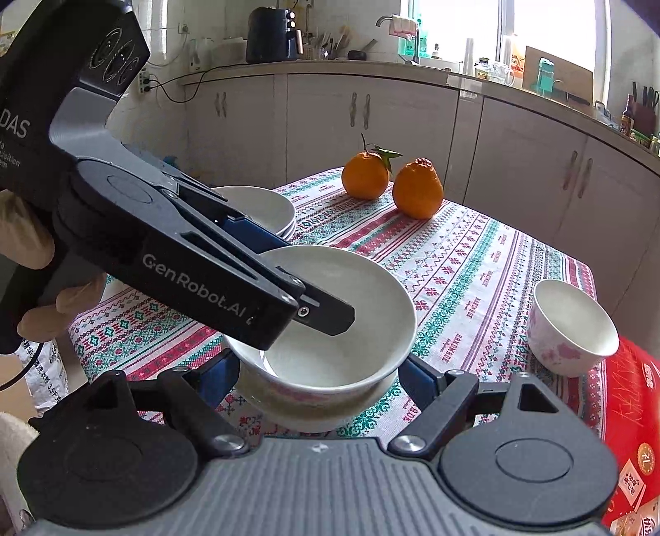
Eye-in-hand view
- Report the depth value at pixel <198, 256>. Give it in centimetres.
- 8 cm
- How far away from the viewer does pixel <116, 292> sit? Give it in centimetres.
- 29 cm
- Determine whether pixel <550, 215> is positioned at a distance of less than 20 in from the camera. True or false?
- false
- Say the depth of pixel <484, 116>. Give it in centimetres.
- 80 cm
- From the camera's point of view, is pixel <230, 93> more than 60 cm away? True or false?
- true
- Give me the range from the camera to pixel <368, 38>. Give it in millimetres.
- 1233 mm
